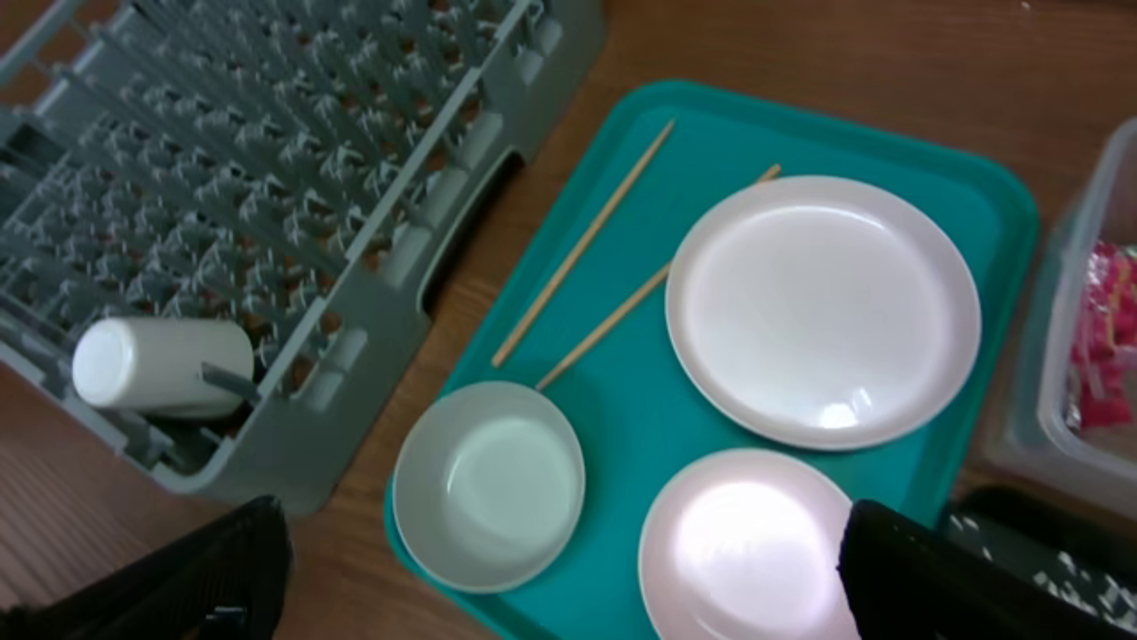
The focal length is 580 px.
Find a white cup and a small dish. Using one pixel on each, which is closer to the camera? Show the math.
White cup: pixel (160, 363), depth ~ 36.6 cm
Small dish: pixel (747, 544), depth ~ 32.5 cm
Comparison: 32.5 < 36.6
Closer to the camera: small dish
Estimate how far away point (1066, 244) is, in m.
0.287
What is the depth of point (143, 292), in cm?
49.2
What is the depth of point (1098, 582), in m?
0.296
